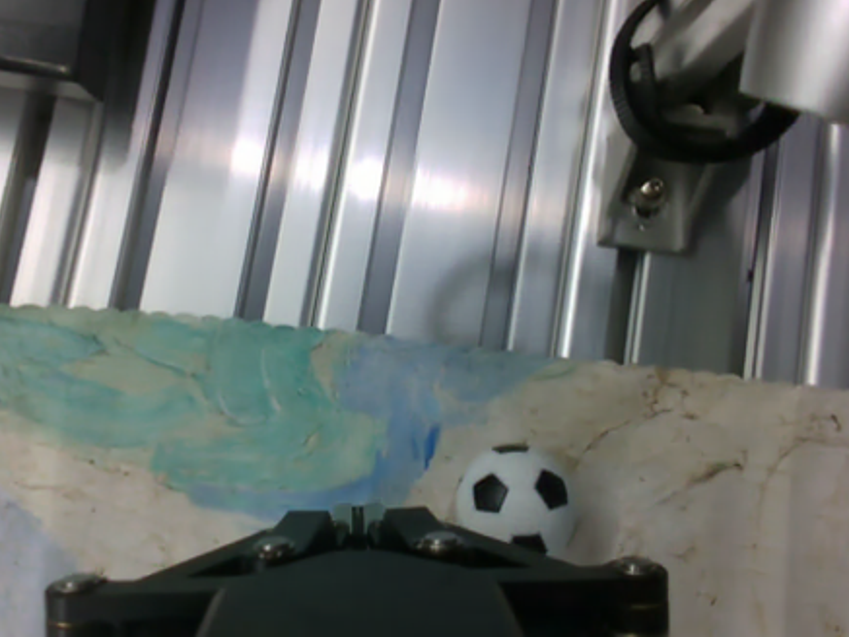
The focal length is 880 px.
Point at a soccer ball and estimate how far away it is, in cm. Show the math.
Pixel: (511, 502)
Opposite edges: (464, 479), (574, 510)
Span in the image = √((574 - 464)² + (510 - 479)²) = 114 px
Physical span ≈ 3.1 cm
Depth = focal length × physical span / span in the image = 880 × 3.1 / 114 = 23.9 cm
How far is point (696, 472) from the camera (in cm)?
27.4
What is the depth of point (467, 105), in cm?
29.1
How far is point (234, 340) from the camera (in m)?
0.28
